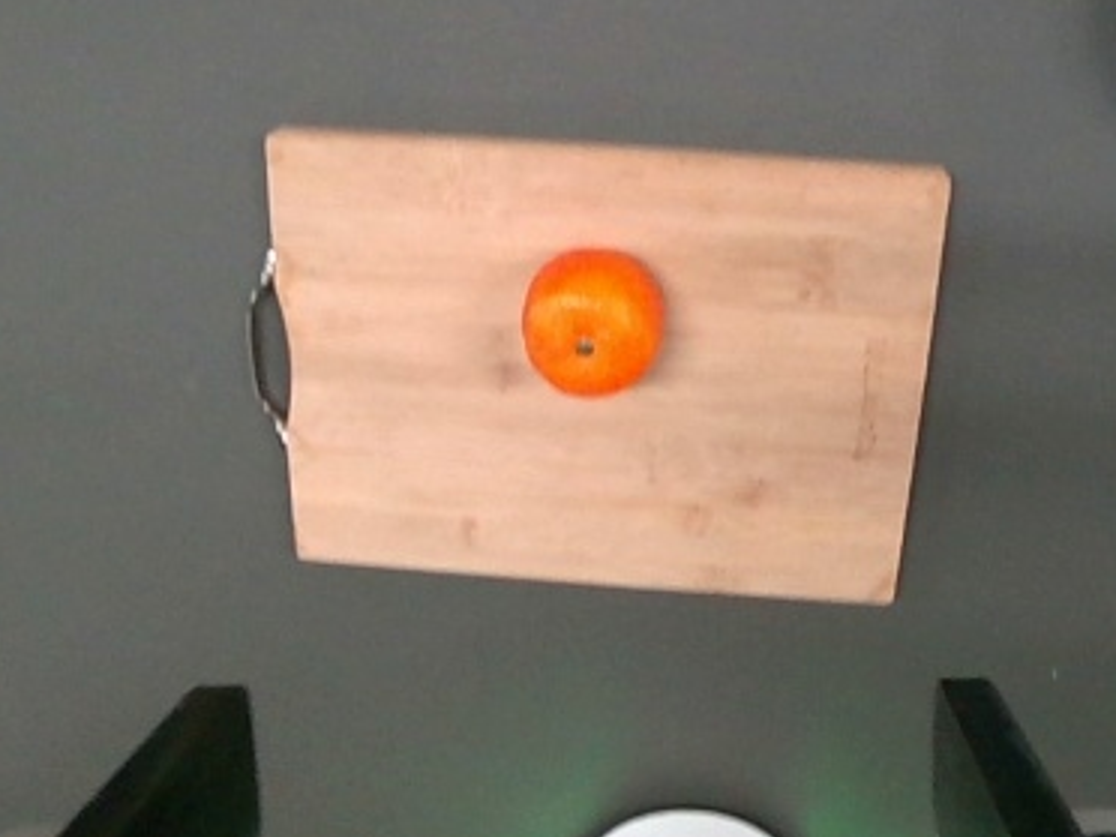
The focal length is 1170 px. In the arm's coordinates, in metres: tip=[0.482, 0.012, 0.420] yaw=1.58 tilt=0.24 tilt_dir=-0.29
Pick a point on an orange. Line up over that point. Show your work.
Orange: pixel (592, 304)
Where the gripper would land: (710, 180)
Offset right in the picture ~ -0.051 m
Offset up in the picture ~ -0.047 m
Picture right, in the arm's axes = (cos(yaw), sin(yaw)) = (cos(1.58), sin(1.58)) = (-0.009, 1.000)
Picture up, in the arm's axes = (-sin(yaw), cos(yaw)) = (-1.000, -0.009)
Move = offset right * picture right + offset up * picture up = -0.051 * (-0.009, 1.000) + (-0.047) * (-1.000, -0.009) = (0.047, -0.051) m
Target = tip + move = (0.482, 0.012) + (0.047, -0.051) = (0.529, -0.039) m
Length of the move = sqrt(0.047**2 + (-0.051)**2) = 0.069 m
Lined up already (within 0.02 m)? 0.069 >= 0.02, so no
